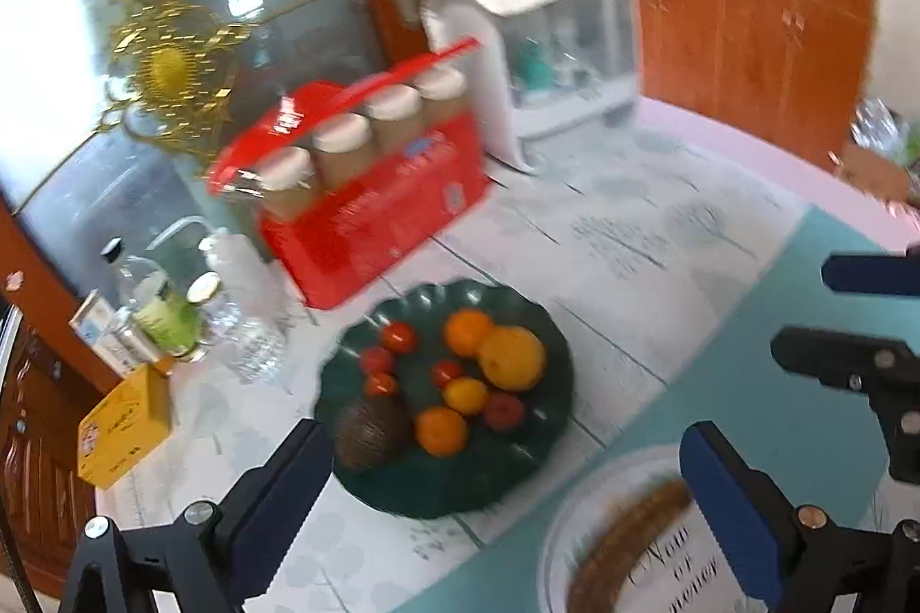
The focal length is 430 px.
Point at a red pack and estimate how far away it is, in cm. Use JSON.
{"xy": [417, 188], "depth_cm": 46.0}
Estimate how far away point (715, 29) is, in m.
1.456
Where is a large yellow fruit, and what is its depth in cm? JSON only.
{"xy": [509, 356], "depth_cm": 33.9}
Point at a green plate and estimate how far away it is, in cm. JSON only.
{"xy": [421, 487], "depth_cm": 31.5}
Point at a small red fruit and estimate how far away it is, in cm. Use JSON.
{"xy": [398, 337], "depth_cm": 39.7}
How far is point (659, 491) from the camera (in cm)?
26.6
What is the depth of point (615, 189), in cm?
53.8
